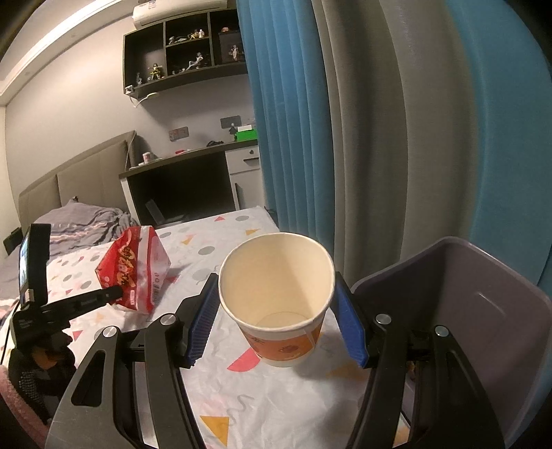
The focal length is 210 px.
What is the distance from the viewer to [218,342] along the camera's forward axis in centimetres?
19.3

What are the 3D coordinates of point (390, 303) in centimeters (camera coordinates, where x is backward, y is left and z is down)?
(-21.2, -13.4, 9.1)

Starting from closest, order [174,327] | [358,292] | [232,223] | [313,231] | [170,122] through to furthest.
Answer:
1. [174,327]
2. [358,292]
3. [232,223]
4. [313,231]
5. [170,122]

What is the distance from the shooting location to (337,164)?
41.3 centimetres

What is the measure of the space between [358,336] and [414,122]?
29.3 centimetres

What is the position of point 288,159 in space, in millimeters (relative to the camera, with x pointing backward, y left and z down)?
(-720, -45, -227)

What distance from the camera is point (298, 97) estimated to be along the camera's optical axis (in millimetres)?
455

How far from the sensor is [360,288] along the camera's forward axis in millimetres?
185

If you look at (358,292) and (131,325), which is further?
(131,325)

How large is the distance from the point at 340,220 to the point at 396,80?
12.06 inches

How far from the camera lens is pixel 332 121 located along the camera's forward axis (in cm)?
37.9

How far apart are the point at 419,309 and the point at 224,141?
1772 millimetres

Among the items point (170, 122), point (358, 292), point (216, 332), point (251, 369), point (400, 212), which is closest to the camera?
point (251, 369)

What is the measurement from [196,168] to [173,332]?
1.40m

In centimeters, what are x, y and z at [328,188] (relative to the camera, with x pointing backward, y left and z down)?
(-45.8, -11.7, -8.1)

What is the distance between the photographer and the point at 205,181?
4.408ft

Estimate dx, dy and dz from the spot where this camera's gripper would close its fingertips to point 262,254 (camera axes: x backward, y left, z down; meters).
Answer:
(-0.003, 0.010, -0.018)

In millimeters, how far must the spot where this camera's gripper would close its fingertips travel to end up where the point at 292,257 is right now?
19

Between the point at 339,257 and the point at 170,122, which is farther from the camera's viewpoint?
the point at 170,122

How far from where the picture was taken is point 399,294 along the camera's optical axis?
215mm

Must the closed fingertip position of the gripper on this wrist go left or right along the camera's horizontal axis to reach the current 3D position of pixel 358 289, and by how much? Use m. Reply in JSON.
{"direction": "right", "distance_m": 0.077}

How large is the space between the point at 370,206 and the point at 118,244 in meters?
0.42

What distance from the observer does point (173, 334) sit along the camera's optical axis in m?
0.07

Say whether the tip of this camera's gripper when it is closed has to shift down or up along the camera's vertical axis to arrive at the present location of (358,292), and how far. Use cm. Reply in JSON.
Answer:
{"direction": "down", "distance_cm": 2.7}

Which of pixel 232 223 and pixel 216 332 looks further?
pixel 232 223

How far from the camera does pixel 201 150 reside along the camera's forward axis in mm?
1147

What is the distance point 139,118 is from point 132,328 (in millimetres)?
1828
